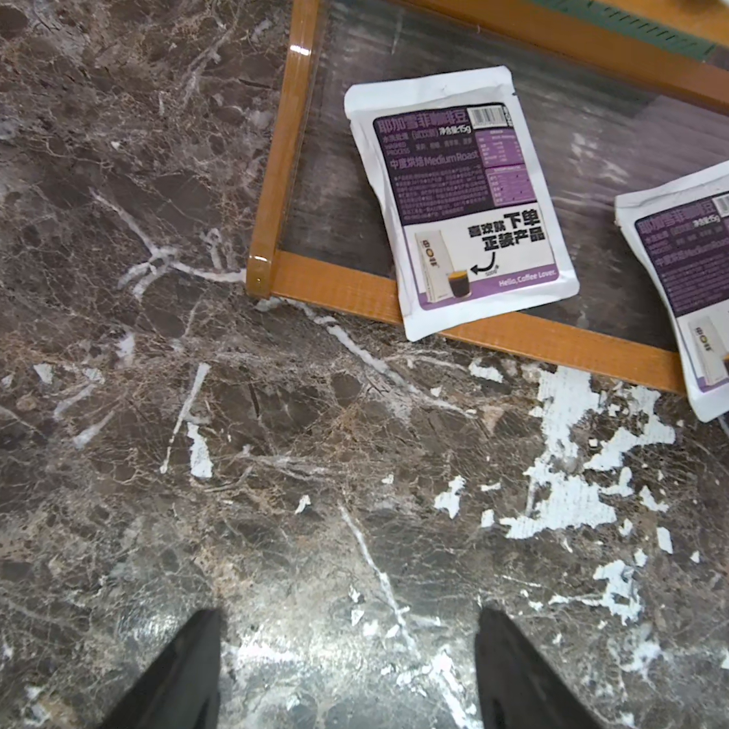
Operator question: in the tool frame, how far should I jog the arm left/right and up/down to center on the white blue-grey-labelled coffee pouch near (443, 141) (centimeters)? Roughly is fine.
right: 5 / up: 9
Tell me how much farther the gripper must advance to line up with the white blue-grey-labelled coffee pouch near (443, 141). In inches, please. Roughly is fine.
7
